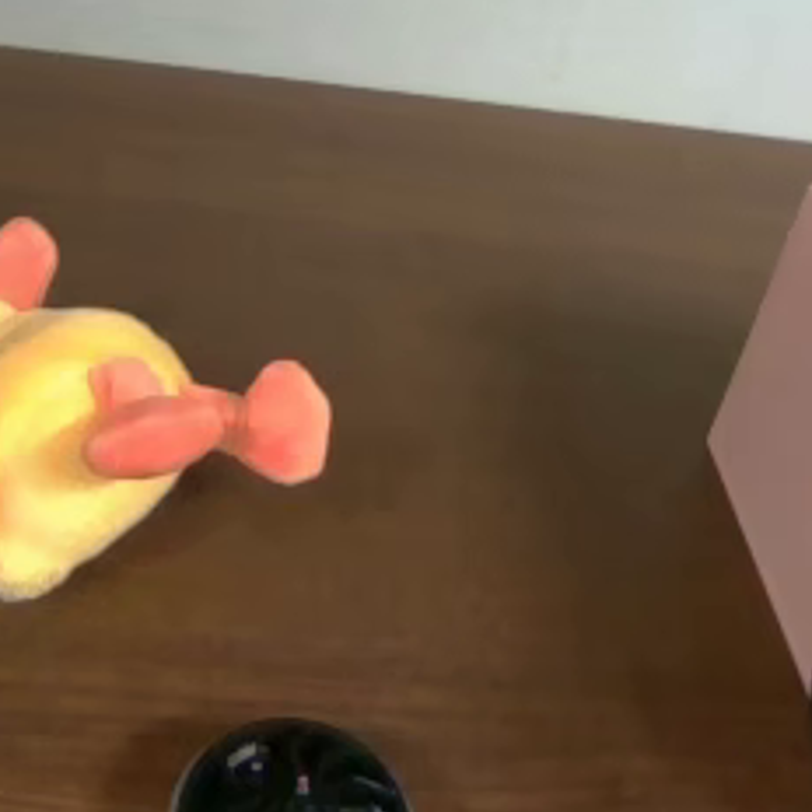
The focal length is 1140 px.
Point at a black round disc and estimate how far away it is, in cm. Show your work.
Position in the image: (288, 792)
Endpoints: (176, 796), (404, 796)
Size in pixels = 404 - 176 = 228 px
Physical size: about 4.9 cm
Distance = focal length * physical size / size in pixels = 1140 * 4.9 / 228 = 24.5 cm
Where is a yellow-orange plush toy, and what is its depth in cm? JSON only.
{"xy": [40, 404], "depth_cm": 29.5}
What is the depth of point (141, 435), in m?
0.278
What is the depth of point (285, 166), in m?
0.535
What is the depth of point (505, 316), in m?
0.447
